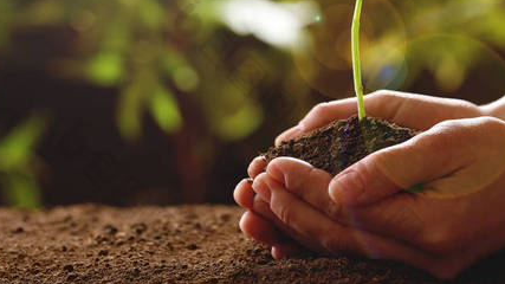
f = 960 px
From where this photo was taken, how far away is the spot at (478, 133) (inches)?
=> 18.0 inches
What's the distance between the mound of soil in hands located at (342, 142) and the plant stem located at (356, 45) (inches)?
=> 2.1 inches
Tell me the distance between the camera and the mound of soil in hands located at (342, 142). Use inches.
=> 19.9 inches
